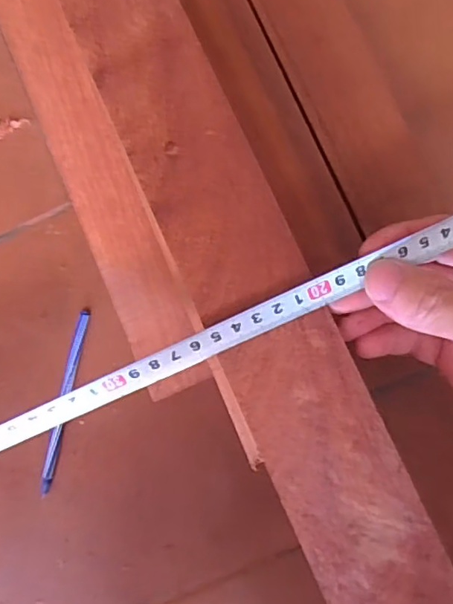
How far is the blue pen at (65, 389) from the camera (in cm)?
41.4
